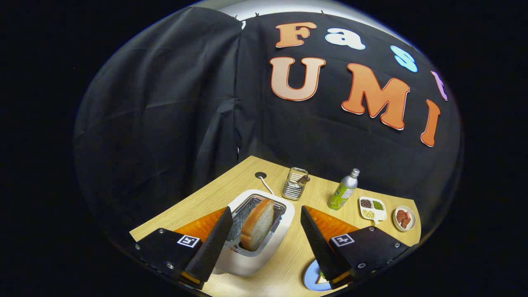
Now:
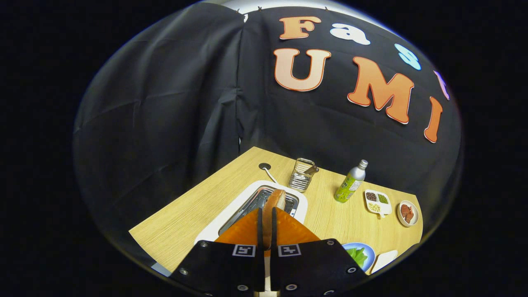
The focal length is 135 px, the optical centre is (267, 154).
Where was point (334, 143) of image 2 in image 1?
[329, 151]
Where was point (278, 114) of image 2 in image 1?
[274, 123]
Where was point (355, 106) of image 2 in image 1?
[350, 114]
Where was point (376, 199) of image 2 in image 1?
[371, 206]
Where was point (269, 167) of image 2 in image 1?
[264, 176]
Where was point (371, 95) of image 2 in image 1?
[365, 103]
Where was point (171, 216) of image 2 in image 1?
[170, 221]
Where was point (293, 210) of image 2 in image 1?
[281, 217]
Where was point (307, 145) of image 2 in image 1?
[303, 154]
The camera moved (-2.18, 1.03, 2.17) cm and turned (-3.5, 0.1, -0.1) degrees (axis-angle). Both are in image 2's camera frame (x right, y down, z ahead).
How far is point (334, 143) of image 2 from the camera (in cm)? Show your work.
In image 1: (329, 151)
Lens distortion: too large to triangulate
Depth ≈ 64.8 cm
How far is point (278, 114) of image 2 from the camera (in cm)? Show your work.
In image 1: (274, 123)
Lens distortion: too large to triangulate
Depth ≈ 77.6 cm
